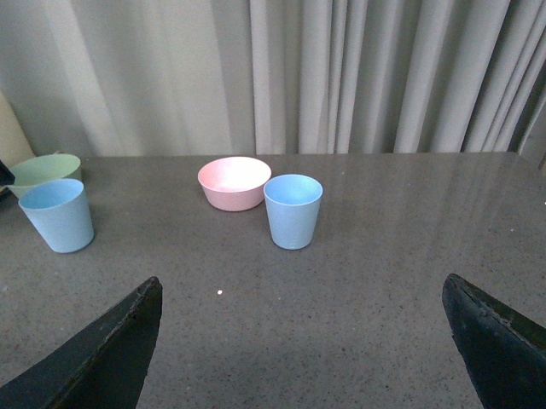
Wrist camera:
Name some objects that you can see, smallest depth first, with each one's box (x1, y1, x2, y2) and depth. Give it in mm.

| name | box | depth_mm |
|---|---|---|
| blue cup | [19, 179, 94, 253] | 418 |
| blue cup | [264, 175, 322, 250] | 481 |
| pink bowl | [198, 157, 271, 211] | 607 |
| green bowl | [8, 153, 81, 198] | 614 |

